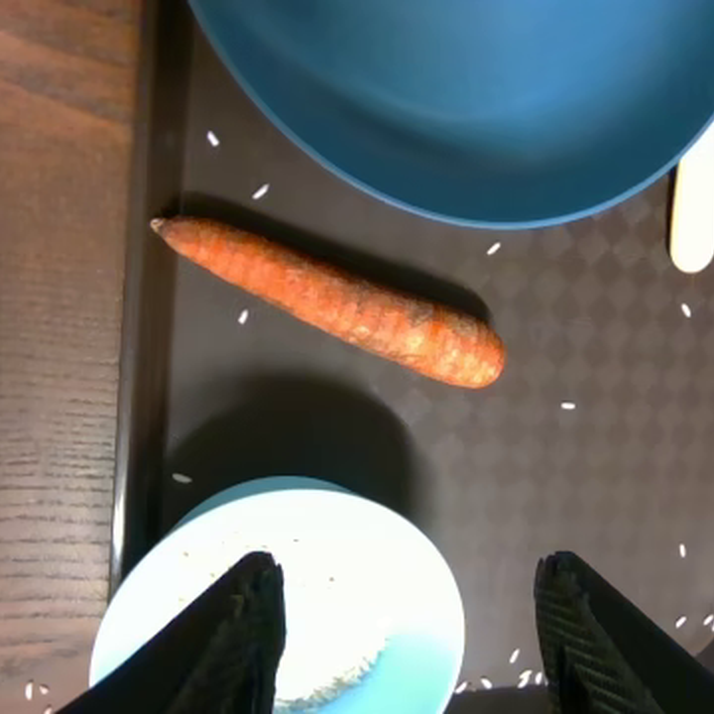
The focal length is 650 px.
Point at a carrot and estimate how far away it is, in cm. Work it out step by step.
Location: (385, 320)
Edge pixels: (161, 237), (502, 366)
Span in the image = sqrt((502 - 161)**2 + (366 - 237)**2) = 365 px
Actual span ~ 12.5 cm
Depth = focal length * actual span / span in the image = 650 * 12.5 / 365 = 22.3 cm
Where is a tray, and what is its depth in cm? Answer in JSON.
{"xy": [627, 476], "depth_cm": 29.0}
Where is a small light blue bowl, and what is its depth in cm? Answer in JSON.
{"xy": [500, 112], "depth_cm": 24.4}
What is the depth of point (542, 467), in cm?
27.6
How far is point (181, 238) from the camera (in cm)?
20.8
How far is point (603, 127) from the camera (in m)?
0.236
